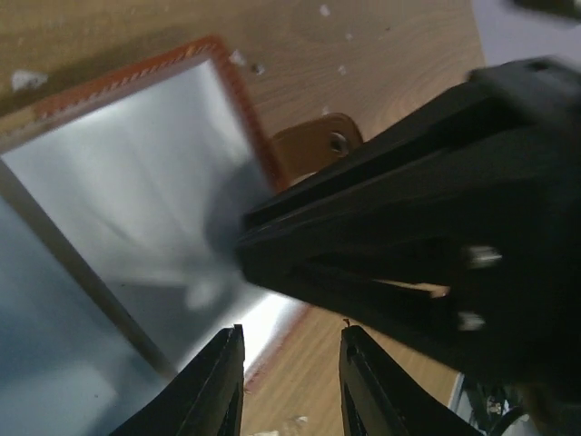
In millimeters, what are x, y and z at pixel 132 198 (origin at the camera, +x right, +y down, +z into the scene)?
(-44, -7, 100)

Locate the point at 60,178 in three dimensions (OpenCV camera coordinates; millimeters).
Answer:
(-57, -11, 88)

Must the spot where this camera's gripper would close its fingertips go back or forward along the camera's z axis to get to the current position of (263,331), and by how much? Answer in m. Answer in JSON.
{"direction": "forward", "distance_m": 0.040}

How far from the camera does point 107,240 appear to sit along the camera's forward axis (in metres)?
0.095

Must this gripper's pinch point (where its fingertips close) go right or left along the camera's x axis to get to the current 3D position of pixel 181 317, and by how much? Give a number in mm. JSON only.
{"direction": "left", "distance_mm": 34}

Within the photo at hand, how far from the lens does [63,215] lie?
88mm

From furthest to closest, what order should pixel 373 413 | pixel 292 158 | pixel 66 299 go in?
1. pixel 292 158
2. pixel 66 299
3. pixel 373 413

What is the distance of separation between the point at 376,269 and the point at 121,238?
7.2 centimetres

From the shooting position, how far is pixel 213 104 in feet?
0.391

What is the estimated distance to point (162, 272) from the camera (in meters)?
0.106

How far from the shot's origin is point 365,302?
9.8 cm

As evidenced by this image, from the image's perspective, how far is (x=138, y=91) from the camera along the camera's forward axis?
0.103 m

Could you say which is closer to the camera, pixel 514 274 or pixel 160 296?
pixel 514 274

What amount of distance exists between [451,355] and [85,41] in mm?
131

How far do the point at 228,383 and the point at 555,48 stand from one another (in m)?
0.556

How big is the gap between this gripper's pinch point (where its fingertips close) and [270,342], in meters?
0.045

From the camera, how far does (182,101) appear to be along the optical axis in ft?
0.364

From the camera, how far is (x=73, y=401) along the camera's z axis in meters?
0.088

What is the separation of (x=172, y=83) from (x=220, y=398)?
0.293ft

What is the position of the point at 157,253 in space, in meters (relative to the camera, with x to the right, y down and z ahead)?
(-0.039, 0.009, 0.105)

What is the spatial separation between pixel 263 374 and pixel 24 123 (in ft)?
0.358

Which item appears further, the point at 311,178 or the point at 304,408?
the point at 304,408

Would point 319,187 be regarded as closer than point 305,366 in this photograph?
Yes

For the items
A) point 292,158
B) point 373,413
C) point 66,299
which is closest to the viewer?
point 373,413

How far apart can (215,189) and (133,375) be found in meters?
0.060

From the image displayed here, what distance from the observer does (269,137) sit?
14.9 cm

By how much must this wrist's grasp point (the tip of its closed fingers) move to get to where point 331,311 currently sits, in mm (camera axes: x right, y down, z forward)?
(11, -9, 7)
